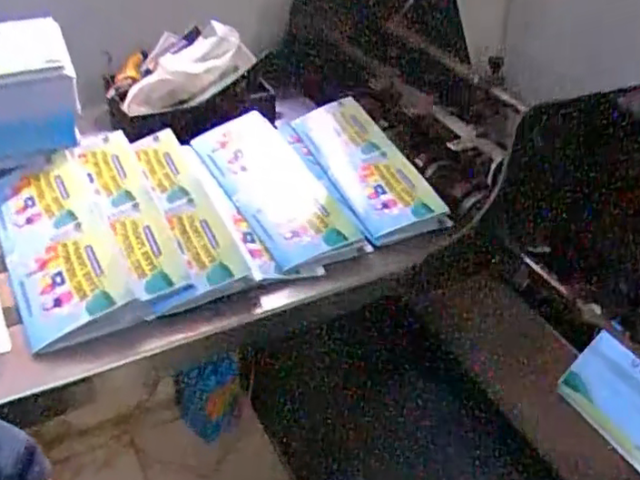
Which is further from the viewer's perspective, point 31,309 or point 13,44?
point 13,44

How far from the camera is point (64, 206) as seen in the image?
0.80 meters

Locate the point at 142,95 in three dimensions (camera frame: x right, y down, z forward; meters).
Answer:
(-0.268, -0.219, 0.986)

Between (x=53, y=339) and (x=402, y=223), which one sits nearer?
(x=53, y=339)

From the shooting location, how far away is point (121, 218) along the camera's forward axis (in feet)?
2.52

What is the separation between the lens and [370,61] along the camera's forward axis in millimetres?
1190

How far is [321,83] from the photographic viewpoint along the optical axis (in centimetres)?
136.8

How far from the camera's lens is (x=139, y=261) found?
0.71 metres

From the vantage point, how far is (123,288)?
0.67 meters

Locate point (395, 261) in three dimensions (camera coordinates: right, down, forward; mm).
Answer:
(92, 26, 755)

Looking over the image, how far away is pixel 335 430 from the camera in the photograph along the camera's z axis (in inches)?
29.22

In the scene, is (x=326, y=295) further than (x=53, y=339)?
Yes

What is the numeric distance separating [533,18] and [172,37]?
578mm

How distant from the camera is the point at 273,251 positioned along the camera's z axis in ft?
2.50

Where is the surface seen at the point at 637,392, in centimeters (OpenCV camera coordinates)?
(37.5, 18.0, 71.3)

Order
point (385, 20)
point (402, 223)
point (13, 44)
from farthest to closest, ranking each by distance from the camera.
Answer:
point (385, 20), point (13, 44), point (402, 223)

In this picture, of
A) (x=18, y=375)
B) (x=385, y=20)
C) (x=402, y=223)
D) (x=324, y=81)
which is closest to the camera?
(x=18, y=375)

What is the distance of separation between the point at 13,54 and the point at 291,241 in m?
0.48

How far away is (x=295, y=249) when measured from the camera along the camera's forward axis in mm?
764

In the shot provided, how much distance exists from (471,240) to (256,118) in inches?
15.63

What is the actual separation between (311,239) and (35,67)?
1.507 ft

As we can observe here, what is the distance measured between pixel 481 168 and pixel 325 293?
0.30m

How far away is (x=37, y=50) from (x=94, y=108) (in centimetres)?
19.4
